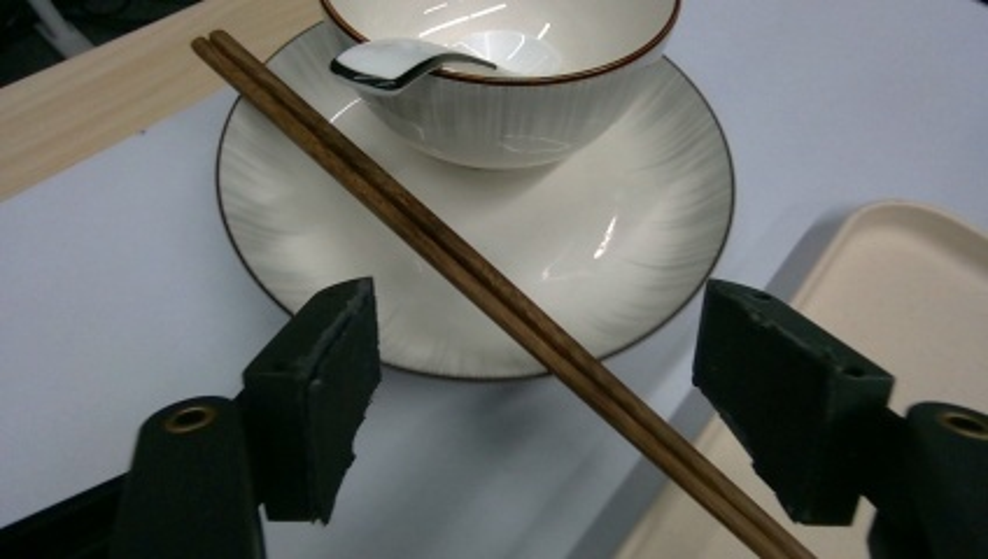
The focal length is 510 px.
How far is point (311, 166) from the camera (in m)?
0.197
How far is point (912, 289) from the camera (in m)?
0.196
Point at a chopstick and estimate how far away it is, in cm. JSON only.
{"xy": [676, 460], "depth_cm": 12.6}
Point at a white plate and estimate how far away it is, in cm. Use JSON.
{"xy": [602, 227], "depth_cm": 19.6}
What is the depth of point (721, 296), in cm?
8.8
